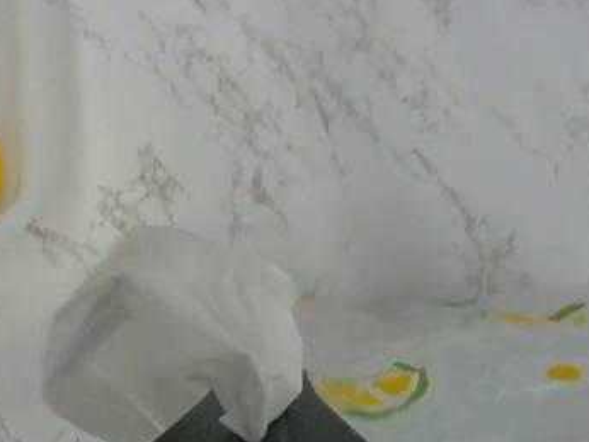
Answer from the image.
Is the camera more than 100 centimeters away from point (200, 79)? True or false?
False.
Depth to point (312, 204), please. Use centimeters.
Approx. 54.3 centimeters.
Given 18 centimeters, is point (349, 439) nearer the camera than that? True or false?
True.
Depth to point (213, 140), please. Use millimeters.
Approx. 542 millimeters.
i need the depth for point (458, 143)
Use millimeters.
Approx. 600 millimeters.
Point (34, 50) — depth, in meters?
Approx. 0.418 meters.
